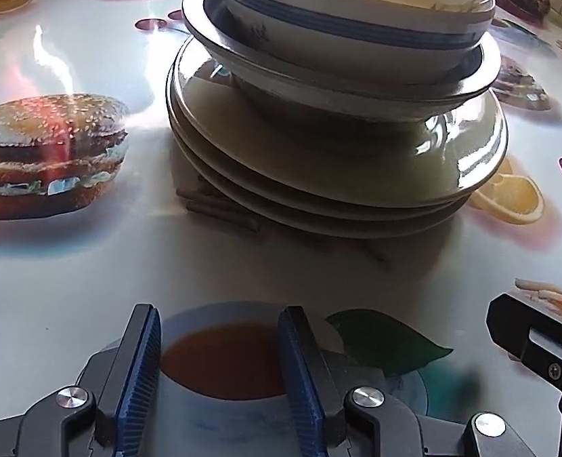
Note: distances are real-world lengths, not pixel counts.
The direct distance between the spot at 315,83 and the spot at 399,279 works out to 7.8 cm.
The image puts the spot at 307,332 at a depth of 10.9 cm.
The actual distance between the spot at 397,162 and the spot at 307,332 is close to 6.9 cm.
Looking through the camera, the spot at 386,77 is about 12.3 cm away.
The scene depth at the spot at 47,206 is 14.7 cm.
